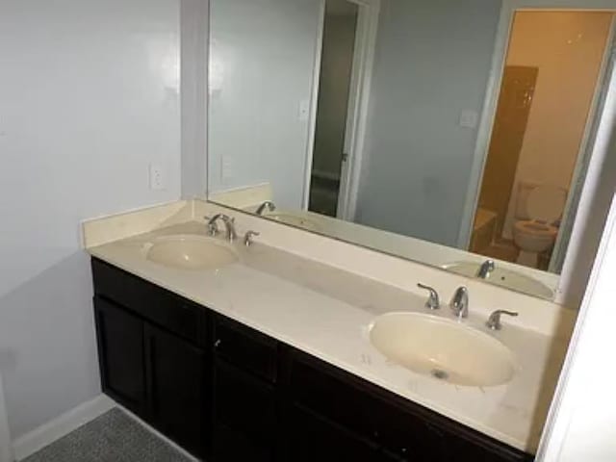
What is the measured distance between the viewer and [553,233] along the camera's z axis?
55.7 inches

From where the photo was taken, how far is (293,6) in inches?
77.3

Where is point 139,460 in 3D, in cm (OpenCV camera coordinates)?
(-70, 95, 191)

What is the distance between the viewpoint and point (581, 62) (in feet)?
4.33

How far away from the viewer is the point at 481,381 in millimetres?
1354

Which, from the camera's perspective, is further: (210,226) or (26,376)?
(210,226)

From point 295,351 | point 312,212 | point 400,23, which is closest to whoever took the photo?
point 295,351

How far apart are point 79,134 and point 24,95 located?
228 mm

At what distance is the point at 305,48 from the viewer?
1.96 meters

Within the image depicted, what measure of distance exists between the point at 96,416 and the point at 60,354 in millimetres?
403

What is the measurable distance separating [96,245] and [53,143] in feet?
1.46

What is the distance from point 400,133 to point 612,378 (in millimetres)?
1335

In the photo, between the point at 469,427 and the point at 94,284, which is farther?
the point at 94,284

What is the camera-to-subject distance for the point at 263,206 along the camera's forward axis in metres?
2.13

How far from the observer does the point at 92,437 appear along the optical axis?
200 cm

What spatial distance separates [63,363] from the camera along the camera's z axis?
1.91 m

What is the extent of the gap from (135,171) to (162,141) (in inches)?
7.5

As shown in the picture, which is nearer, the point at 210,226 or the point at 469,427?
the point at 469,427

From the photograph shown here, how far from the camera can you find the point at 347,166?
1.89 m

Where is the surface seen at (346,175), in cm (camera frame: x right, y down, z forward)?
(16, -23, 190)

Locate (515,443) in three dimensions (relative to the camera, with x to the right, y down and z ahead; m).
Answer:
(0.44, 0.46, 0.98)

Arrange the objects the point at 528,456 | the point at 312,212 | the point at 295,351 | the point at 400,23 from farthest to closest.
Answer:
the point at 312,212, the point at 400,23, the point at 295,351, the point at 528,456

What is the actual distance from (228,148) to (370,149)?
742 millimetres
